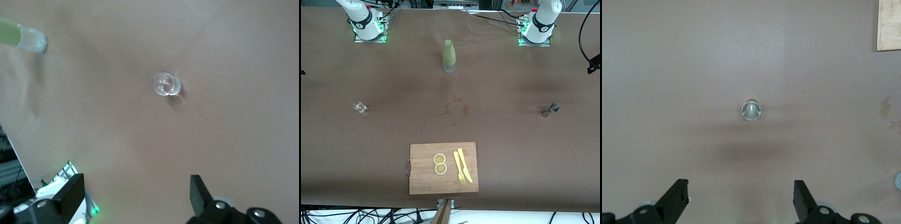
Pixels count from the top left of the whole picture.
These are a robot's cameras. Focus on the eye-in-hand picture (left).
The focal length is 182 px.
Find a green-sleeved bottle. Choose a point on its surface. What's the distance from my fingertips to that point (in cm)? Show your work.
Where the fingertips would meet: at (138, 178), depth ≈ 16.4 cm
Green-sleeved bottle: at (25, 38), depth ≈ 58.3 cm
Ahead = object depth − fingertip depth = 58.3 − 16.4 = 41.9 cm
Right of the fingertips ≈ -39.6 cm
Down from the fingertips ≈ -30.2 cm
Straight-line distance = √(ahead² + right² + down²) = √(41.9² + (-39.6)² + (-30.2)²) = 65.1 cm
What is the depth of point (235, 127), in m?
0.380
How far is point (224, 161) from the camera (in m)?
0.395
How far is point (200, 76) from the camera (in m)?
0.407
